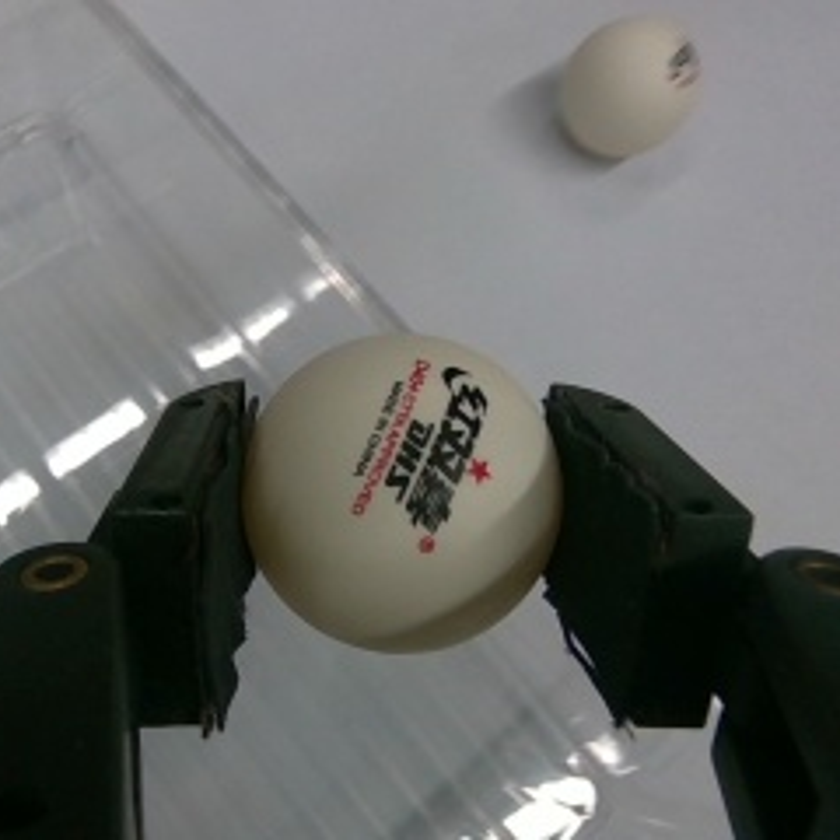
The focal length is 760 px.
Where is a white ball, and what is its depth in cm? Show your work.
Location: (631, 75)
Edge pixels: (561, 87), (698, 87)
Span in pixels = 698 - 561 = 137 px
Physical span ≈ 3.8 cm
Distance from the camera = focal length * physical span / span in pixels = 760 * 3.8 / 137 = 21.1 cm
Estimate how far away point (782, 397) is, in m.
0.23
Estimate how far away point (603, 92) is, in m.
0.22
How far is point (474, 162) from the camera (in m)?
0.24
